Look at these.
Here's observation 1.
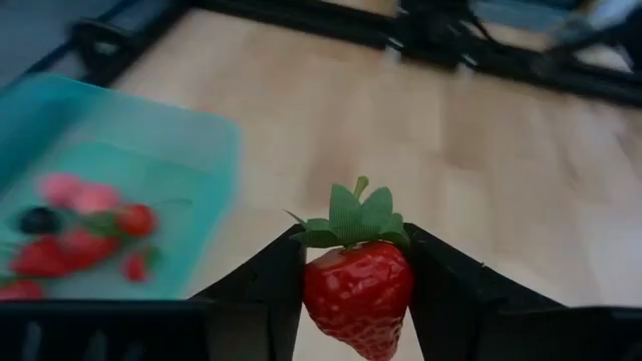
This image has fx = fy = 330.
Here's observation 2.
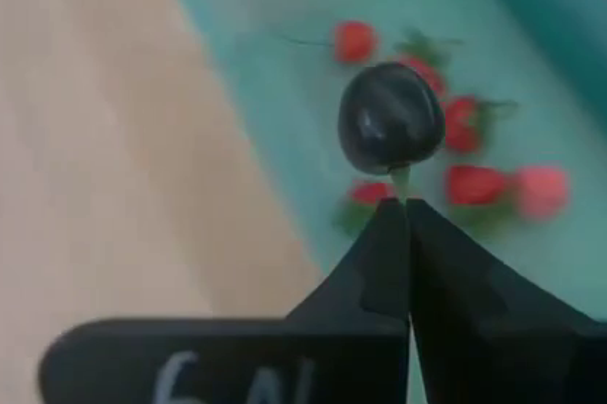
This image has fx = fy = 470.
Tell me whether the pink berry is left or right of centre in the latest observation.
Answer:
right
